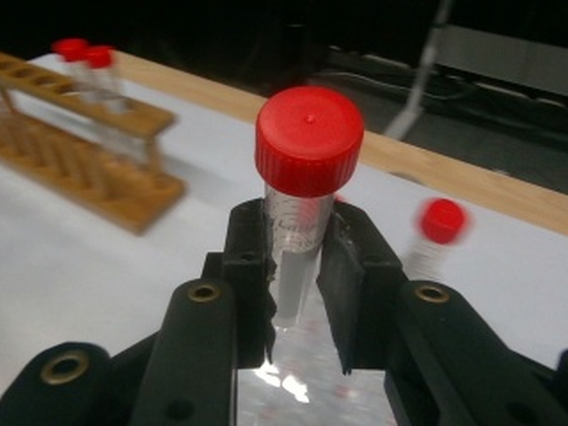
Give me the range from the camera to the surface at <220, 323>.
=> 0.061 metres
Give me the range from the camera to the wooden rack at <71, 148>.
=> 0.306 metres
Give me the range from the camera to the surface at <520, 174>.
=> 1.469 metres
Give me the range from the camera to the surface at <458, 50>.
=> 1.516 metres
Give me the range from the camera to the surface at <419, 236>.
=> 0.184 metres
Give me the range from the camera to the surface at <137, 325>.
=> 0.262 metres
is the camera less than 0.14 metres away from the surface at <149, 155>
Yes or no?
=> no
